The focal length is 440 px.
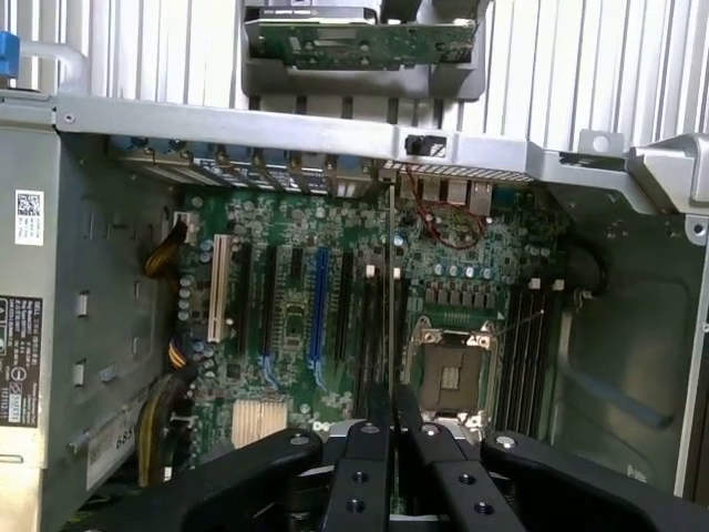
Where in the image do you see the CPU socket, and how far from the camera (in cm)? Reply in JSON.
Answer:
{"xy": [452, 372], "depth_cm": 37.1}

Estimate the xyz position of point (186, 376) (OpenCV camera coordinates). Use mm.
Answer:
(-115, 72, 298)

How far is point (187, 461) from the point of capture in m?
0.362

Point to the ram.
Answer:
(399, 307)

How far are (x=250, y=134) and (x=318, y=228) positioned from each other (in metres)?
0.160

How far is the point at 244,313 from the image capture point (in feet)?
1.154

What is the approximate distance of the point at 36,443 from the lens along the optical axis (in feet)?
0.699

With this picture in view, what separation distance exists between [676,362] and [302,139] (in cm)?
23.9

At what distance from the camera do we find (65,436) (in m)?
0.230

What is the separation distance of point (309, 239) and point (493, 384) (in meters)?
0.200

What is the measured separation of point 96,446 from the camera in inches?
10.41

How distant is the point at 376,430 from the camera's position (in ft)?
0.357

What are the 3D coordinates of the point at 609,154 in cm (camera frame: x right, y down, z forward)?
(13.5, -6.1, 22.8)

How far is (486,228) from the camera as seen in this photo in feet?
1.190

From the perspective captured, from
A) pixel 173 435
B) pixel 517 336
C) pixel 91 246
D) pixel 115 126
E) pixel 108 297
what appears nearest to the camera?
pixel 115 126

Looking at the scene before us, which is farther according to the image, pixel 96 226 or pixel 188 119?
pixel 96 226

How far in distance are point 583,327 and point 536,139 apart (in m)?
0.167

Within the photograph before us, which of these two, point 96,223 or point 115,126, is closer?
point 115,126

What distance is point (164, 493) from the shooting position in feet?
0.262
